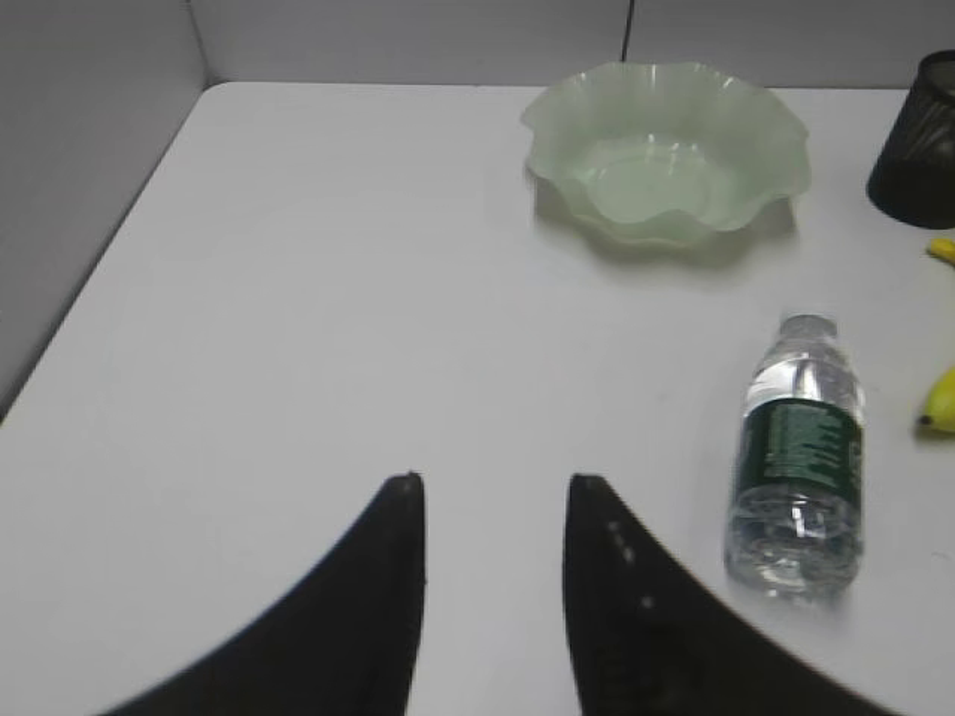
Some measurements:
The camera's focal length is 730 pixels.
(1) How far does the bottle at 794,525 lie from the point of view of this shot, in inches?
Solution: 13.4 in
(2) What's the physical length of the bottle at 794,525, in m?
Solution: 0.159 m
